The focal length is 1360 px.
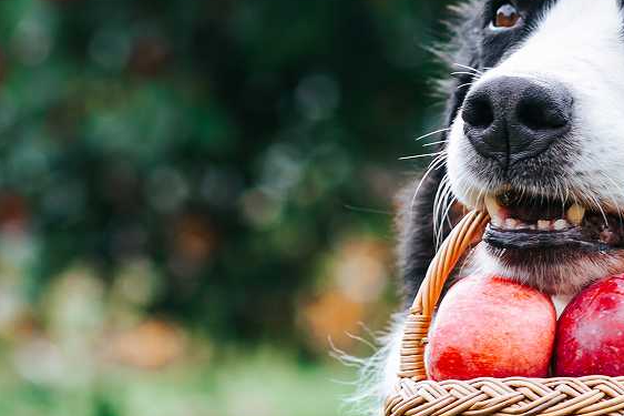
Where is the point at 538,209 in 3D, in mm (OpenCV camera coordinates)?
(390, 1, 2323)

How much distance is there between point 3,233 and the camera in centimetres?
609

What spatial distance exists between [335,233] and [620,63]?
5287 millimetres

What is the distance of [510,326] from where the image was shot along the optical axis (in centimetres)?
203

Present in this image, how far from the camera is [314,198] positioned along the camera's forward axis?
289 inches

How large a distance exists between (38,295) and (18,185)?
66 centimetres

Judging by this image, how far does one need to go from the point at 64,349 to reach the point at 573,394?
5.33 meters

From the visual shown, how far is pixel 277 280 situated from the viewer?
7.41m

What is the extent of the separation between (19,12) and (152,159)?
2.77 ft

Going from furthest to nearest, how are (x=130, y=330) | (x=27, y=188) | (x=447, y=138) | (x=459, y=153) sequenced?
(x=130, y=330), (x=27, y=188), (x=447, y=138), (x=459, y=153)

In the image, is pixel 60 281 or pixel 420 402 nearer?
pixel 420 402

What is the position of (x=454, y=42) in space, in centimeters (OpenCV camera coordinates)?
(34, -39, 319)

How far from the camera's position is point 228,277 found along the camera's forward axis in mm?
7124

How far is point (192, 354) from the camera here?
307 inches

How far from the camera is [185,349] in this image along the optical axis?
25.8 ft

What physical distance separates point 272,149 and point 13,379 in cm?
171

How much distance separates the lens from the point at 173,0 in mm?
5923

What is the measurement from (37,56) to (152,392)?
552 centimetres

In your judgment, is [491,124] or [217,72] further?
[217,72]

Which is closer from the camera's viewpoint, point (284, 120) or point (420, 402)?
point (420, 402)

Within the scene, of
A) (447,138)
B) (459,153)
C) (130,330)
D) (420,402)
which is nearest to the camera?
(420,402)

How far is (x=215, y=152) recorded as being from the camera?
252 inches

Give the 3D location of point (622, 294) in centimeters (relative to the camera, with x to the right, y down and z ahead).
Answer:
(47, 13, 203)
